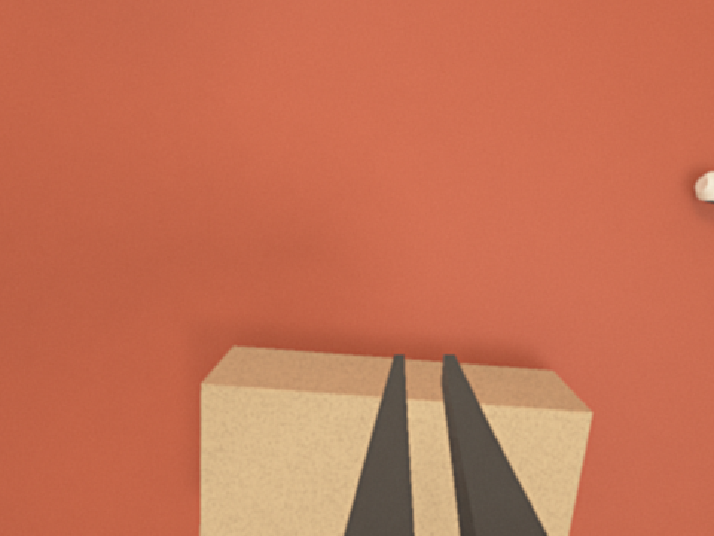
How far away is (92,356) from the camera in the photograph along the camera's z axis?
0.241m

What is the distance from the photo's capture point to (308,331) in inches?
9.19

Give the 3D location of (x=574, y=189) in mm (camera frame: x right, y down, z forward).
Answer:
(110, -39, 213)

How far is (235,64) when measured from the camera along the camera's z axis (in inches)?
8.23

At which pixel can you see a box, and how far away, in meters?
[320, 431], 0.195 meters

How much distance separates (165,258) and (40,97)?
0.094m

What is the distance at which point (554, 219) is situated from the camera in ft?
0.709

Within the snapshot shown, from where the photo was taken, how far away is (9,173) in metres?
0.224

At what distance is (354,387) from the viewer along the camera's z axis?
0.198m

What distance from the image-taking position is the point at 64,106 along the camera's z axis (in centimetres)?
21.7

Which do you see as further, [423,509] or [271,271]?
[271,271]

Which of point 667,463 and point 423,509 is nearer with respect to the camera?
point 423,509

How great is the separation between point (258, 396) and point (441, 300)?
4.02 inches

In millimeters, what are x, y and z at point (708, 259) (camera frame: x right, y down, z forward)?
(184, -4, 216)

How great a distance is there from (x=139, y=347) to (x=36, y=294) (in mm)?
58

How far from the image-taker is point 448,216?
21.8 cm

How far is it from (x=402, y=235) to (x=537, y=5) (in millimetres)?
124
